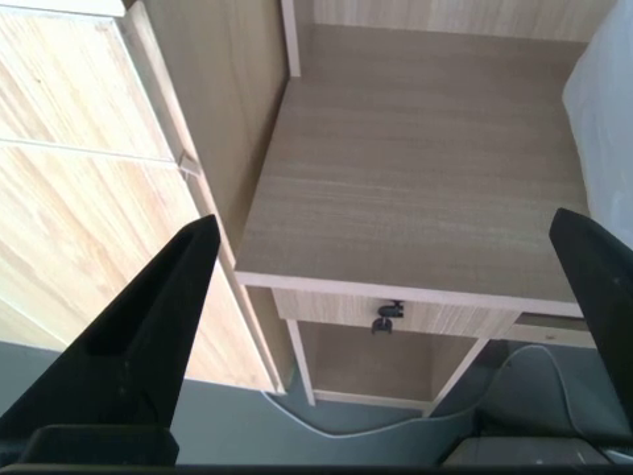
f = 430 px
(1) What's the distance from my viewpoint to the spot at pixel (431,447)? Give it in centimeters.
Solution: The distance between the lens and the spot at pixel (431,447) is 95.4cm.
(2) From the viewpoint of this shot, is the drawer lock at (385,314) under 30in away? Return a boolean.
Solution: True
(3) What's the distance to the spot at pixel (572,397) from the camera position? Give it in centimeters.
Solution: The estimated depth of the spot at pixel (572,397) from the camera is 99.5cm.
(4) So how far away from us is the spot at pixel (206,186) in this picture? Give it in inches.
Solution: The spot at pixel (206,186) has a depth from the camera of 16.6in.
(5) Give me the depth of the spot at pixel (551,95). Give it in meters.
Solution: The distance between the lens and the spot at pixel (551,95) is 0.583m.
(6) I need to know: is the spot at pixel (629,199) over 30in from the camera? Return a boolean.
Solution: False
